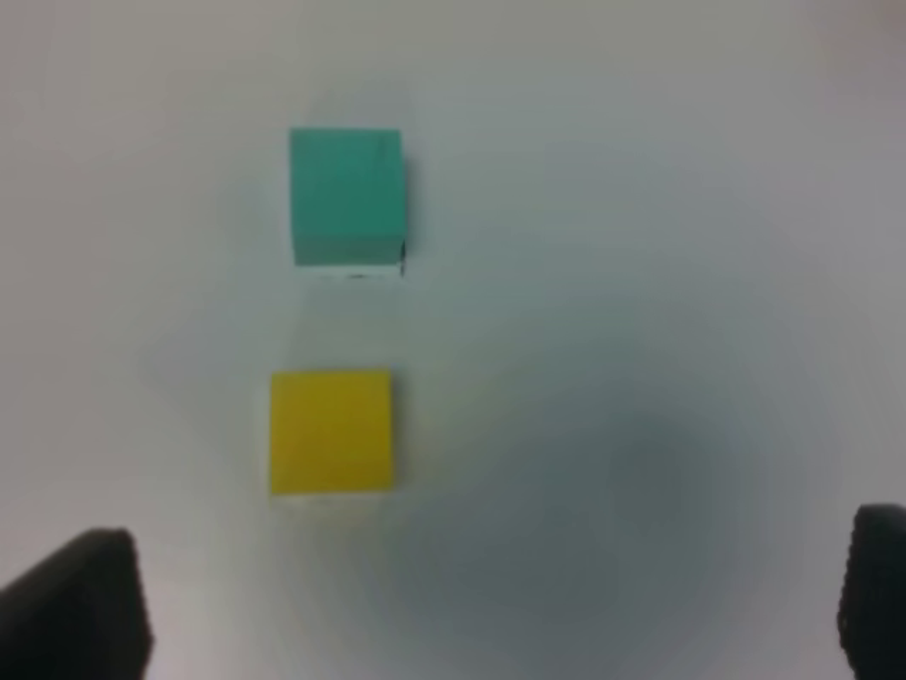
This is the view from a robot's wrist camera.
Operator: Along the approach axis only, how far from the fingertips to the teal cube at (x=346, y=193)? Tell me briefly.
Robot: 20.0cm or so.
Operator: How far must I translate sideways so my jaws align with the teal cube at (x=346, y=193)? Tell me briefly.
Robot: 4.1cm to the left, approximately.
